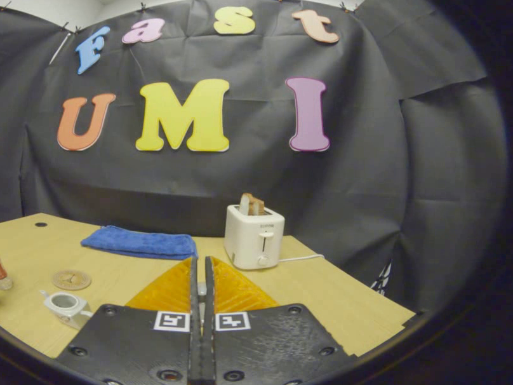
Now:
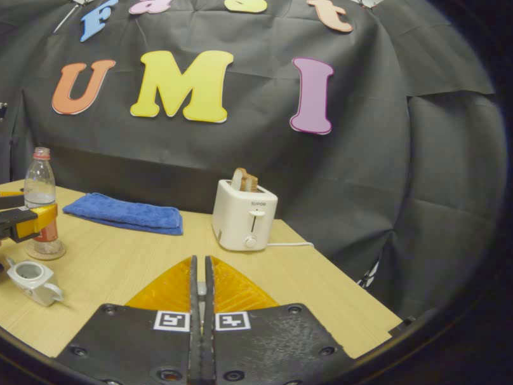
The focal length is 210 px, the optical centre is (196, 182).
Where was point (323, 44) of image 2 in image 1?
[313, 58]
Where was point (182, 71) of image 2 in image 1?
[181, 103]
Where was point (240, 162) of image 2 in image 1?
[246, 186]
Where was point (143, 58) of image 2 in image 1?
[142, 91]
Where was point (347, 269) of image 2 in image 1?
[359, 274]
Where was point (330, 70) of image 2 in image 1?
[322, 86]
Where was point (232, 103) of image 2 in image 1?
[232, 131]
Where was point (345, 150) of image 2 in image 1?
[345, 163]
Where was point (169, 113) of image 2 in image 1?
[174, 146]
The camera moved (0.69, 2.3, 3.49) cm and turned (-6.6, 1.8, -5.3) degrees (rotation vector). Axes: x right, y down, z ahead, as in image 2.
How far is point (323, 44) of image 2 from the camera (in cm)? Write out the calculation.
Same point in image 1: (313, 58)
Lens distortion: too large to triangulate
Depth by eye ≈ 48.5 cm
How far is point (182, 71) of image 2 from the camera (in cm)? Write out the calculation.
Same point in image 1: (181, 103)
Lens distortion: too large to triangulate
Depth by eye ≈ 63.4 cm
